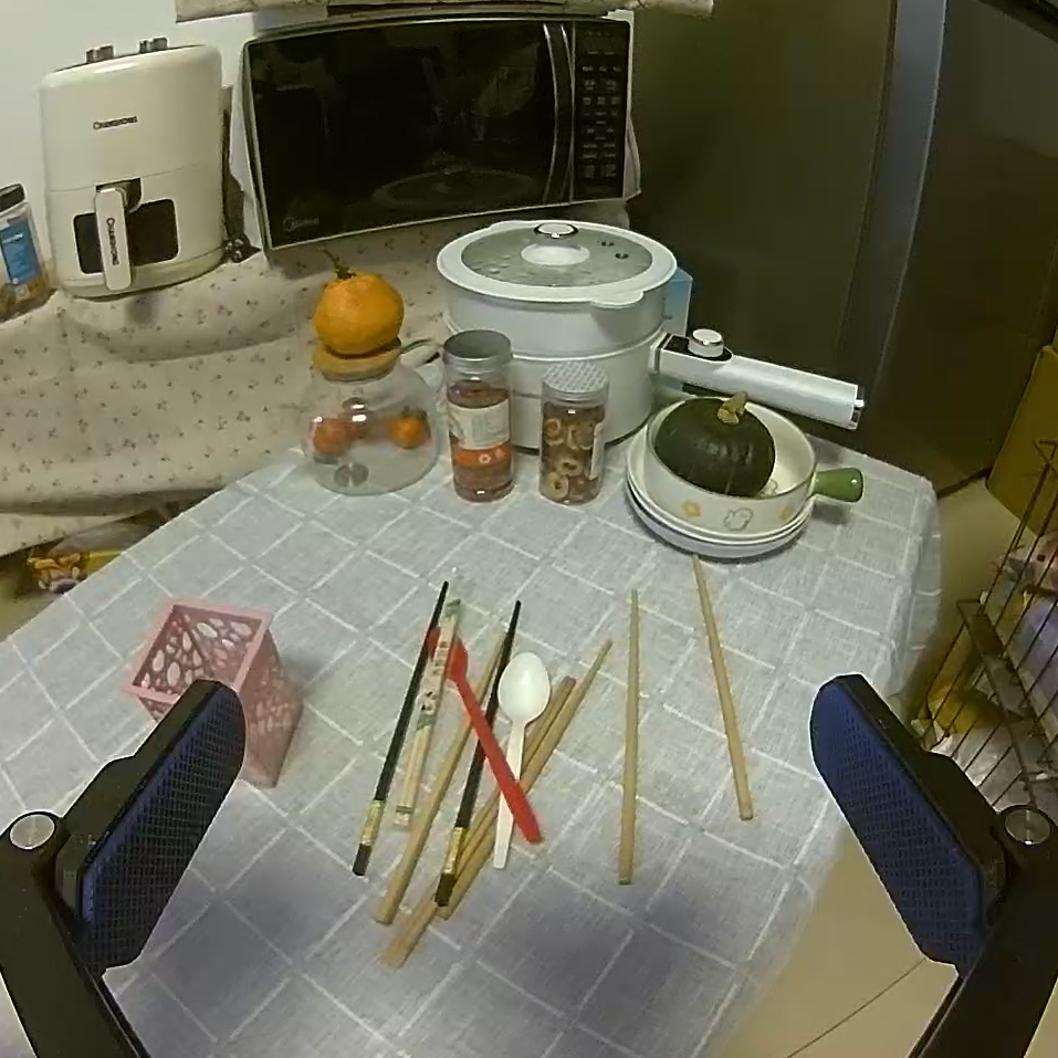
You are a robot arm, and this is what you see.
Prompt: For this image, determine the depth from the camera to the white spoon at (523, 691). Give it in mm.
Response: Approximately 453 mm.

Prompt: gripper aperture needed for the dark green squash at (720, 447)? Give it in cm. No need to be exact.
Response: Approximately 10 cm.

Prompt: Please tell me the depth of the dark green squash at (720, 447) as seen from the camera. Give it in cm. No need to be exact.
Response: Approximately 52 cm.

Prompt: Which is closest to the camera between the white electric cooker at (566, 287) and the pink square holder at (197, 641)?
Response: The pink square holder.

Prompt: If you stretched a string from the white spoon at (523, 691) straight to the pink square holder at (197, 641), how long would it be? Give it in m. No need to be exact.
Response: Approximately 0.22 m.

